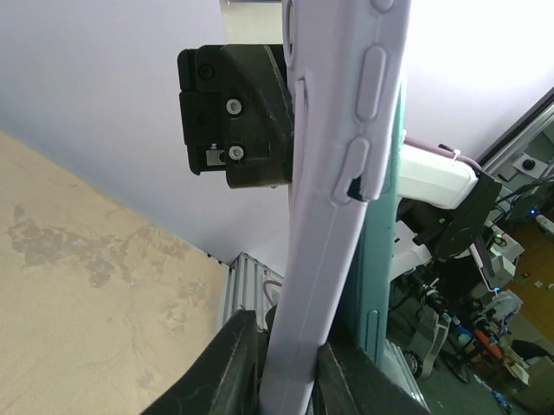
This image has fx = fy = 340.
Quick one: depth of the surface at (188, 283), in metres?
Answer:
0.619 metres
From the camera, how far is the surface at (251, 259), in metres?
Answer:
0.842 metres
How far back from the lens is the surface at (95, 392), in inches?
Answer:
14.6 inches
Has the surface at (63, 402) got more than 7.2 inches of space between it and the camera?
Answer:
yes
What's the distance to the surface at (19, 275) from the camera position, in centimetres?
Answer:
41.6 centimetres
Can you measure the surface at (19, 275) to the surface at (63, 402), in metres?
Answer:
0.170 metres
